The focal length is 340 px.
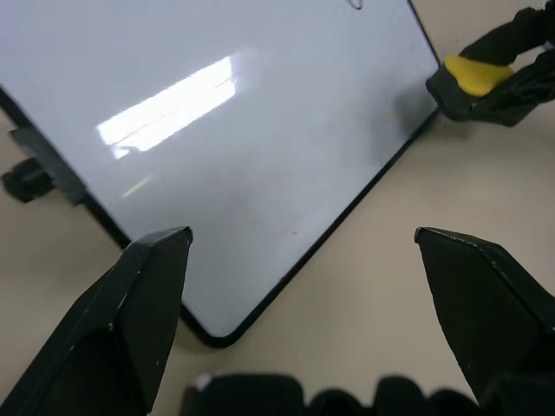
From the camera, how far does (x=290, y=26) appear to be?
196 millimetres

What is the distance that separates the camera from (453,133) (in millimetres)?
262

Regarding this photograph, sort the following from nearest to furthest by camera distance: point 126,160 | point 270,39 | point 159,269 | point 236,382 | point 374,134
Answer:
point 236,382 → point 159,269 → point 126,160 → point 270,39 → point 374,134

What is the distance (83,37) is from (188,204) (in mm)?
79

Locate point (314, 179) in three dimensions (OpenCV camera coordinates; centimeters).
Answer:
(2.1, -1.7, 19.3)

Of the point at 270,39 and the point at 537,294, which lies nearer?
the point at 537,294

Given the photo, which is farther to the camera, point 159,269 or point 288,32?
point 288,32

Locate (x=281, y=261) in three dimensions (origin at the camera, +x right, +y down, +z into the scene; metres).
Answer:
(0.002, 0.026, 0.175)

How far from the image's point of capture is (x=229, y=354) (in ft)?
0.51

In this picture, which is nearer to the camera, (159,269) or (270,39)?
(159,269)

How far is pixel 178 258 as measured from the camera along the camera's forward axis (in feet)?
0.31

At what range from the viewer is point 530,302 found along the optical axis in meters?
0.06

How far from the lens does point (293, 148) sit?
18.7 centimetres

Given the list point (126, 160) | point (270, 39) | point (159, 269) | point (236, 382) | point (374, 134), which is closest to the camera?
point (236, 382)

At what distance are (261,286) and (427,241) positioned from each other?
0.09m

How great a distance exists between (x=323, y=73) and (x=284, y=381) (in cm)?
19.0

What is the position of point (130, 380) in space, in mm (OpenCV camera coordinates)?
(-28, 32, 63)

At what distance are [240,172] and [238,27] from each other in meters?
0.08

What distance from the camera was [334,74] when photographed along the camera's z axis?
0.21 metres

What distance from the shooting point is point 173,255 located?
0.09m

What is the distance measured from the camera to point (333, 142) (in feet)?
0.67

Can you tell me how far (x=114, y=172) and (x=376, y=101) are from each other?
0.17 m

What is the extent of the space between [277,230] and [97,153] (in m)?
0.09
